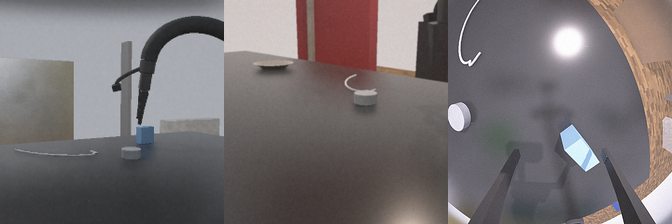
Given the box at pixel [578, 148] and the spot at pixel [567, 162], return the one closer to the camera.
box at pixel [578, 148]
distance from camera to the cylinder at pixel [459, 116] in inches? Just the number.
6.1
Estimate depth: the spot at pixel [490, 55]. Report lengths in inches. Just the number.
6.3
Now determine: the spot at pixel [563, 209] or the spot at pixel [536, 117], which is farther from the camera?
spot at pixel [563, 209]
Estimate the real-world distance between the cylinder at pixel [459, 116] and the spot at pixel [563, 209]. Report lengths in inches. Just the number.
16.6
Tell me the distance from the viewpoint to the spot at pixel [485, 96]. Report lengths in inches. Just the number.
7.0
